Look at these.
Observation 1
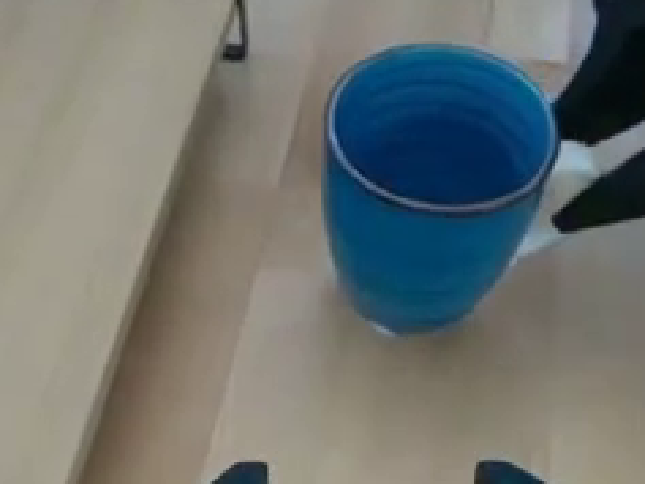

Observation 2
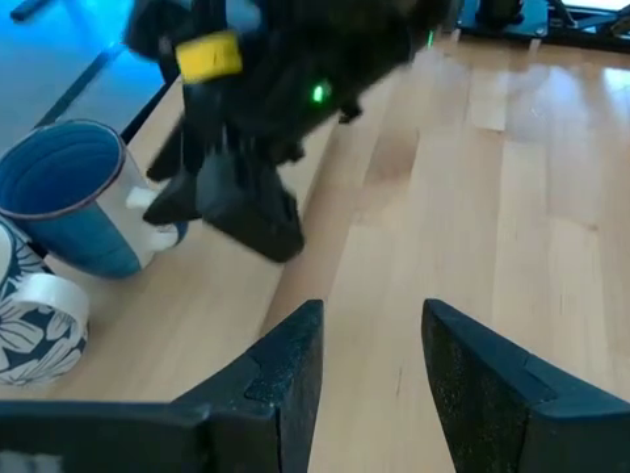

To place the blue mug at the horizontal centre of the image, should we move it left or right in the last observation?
Right
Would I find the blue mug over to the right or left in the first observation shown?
Right
